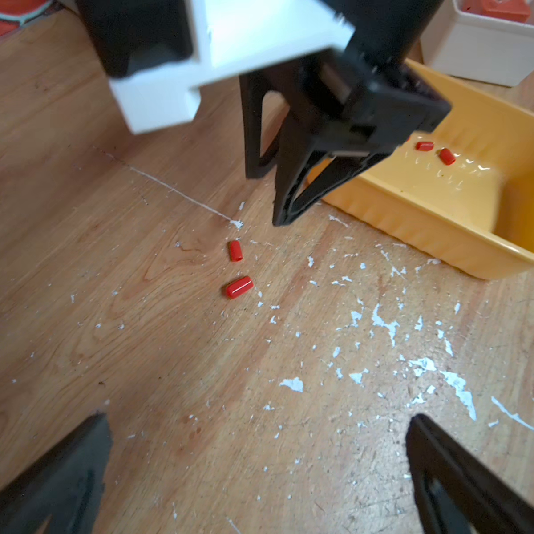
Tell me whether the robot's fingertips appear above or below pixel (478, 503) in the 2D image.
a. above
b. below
a
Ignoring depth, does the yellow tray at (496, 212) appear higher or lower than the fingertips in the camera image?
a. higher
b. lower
a
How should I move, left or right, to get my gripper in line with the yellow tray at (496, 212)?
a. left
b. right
b
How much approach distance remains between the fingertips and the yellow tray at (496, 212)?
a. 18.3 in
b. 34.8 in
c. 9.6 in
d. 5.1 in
c
